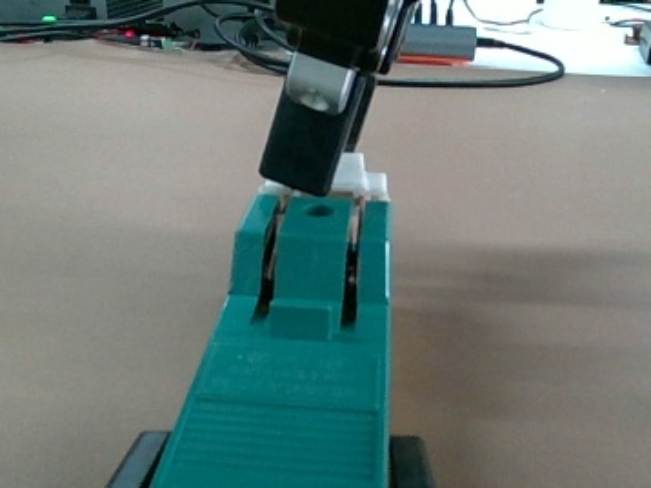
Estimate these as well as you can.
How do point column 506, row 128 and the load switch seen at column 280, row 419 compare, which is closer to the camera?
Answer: the load switch seen at column 280, row 419
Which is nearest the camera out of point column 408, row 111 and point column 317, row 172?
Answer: point column 317, row 172
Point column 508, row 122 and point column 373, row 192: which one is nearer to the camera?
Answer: point column 373, row 192
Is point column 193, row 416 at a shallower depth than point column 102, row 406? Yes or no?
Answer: yes
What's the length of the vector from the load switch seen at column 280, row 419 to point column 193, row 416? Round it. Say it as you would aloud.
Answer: two centimetres
